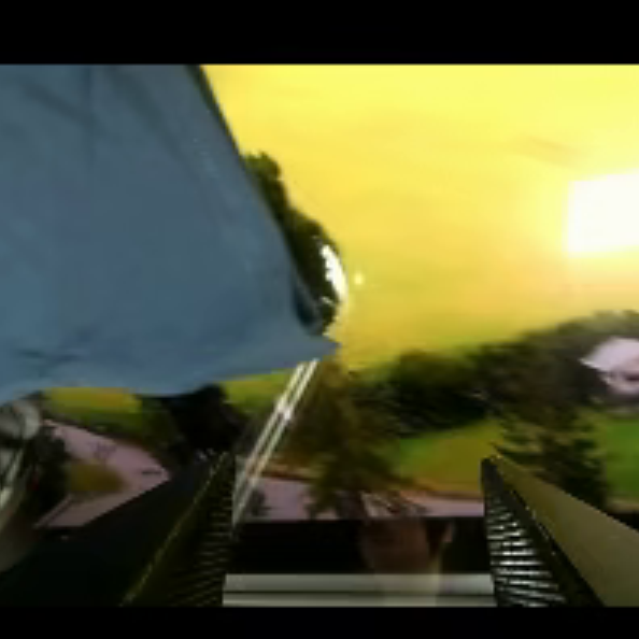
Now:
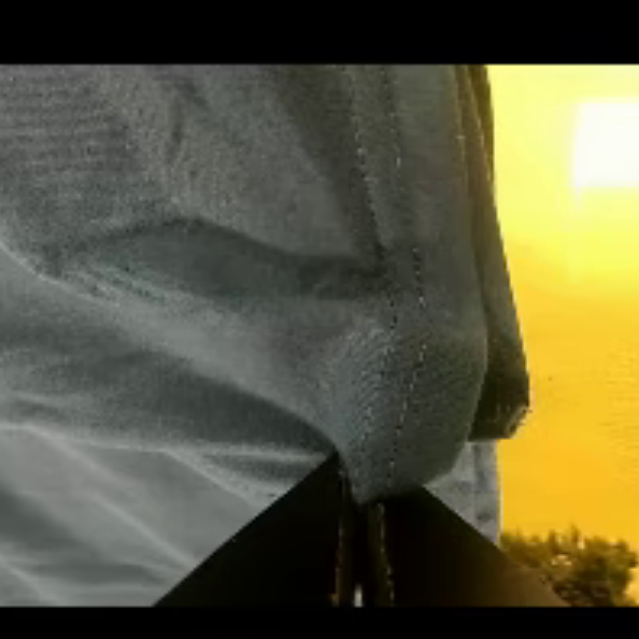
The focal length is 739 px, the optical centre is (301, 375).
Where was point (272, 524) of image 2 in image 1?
on the gripper
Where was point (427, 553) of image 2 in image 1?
on the gripper
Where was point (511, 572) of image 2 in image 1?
on the gripper
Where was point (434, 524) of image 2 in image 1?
on the gripper
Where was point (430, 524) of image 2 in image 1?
on the gripper
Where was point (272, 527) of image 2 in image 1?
on the gripper
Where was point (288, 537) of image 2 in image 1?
on the gripper
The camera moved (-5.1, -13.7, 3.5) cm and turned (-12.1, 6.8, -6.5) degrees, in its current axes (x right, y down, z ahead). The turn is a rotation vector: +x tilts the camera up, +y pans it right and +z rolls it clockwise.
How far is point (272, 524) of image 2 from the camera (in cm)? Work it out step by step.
Match in image 1: it moves with the camera, so can't triangulate
Depth by eye ≈ 12.9 cm
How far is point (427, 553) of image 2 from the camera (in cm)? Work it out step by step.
Match in image 1: it moves with the camera, so can't triangulate
Depth by eye ≈ 12.0 cm
